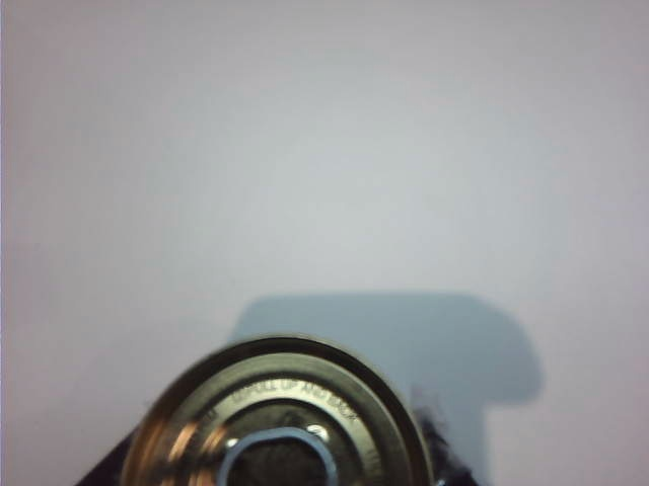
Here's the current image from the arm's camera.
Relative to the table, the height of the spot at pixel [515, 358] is 0.000 meters.
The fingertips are 0.028 meters off the table.
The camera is 0.129 meters above the table.
